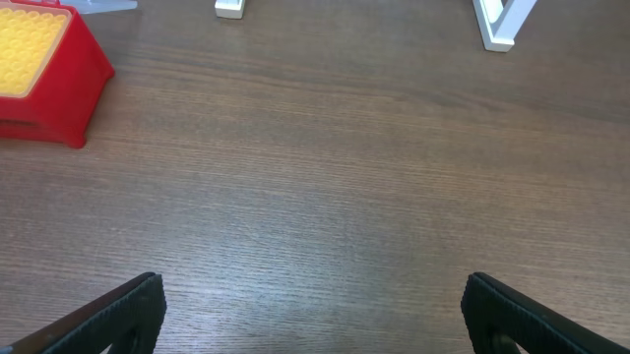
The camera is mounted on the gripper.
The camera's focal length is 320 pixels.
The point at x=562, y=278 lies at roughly 24.3 cm from the camera.
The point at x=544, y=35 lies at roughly 36.2 cm from the camera.
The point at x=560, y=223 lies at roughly 26.2 cm from the camera.
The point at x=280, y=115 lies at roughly 28.1 cm from the camera.
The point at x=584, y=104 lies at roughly 32.2 cm from the camera.
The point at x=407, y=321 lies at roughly 22.0 cm from the camera.
